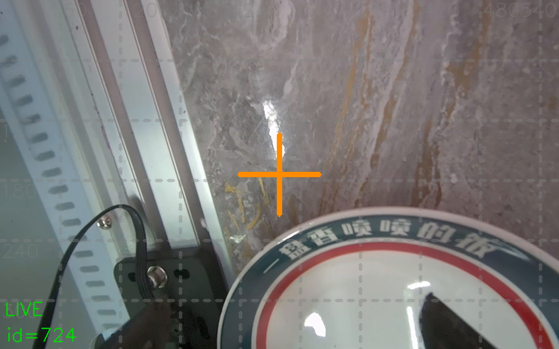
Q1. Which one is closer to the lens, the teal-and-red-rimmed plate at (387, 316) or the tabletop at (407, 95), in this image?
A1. tabletop

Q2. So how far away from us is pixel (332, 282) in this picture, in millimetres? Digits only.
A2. 127

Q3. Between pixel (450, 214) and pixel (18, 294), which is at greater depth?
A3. pixel (18, 294)

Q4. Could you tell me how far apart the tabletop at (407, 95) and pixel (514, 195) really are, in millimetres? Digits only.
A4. 58

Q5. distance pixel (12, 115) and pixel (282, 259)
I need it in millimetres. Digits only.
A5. 191

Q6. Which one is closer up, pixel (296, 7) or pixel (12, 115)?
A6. pixel (296, 7)

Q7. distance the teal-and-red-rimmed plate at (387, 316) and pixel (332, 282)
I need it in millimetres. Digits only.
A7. 30

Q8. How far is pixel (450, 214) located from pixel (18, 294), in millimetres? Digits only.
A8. 311

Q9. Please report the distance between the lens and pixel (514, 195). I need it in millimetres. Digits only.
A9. 101

